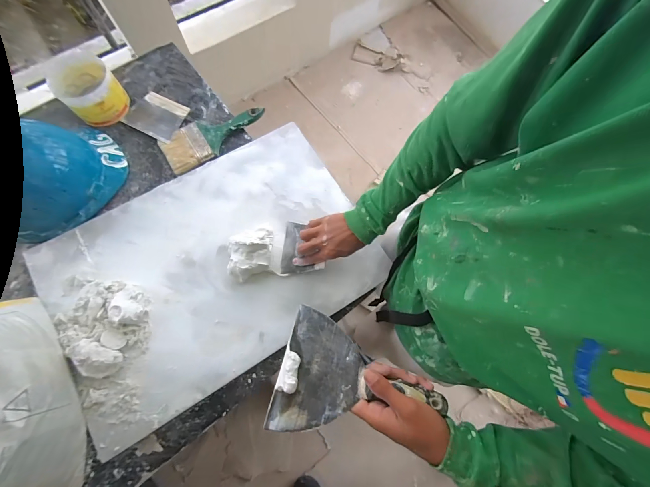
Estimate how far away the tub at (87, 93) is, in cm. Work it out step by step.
Opposite edges: (54, 58), (124, 117)
True size parallel to the image plane ≈ 19.5 cm
Size in pixels = √((124 − 54)² + (117 − 58)²) = 92 px
Focal length ≈ 300 px
Depth = focal length × true size ÷ size in pixels = 300 × 19.5 ÷ 92 = 63.6 cm
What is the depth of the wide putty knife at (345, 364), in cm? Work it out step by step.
Opposite edges: (269, 403), (448, 403)
True size parallel to the image plane ≈ 21.9 cm
Size in pixels = 448 − 269 = 179 px
Depth = focal length × true size ÷ size in pixels = 300 × 21.9 ÷ 179 = 36.7 cm
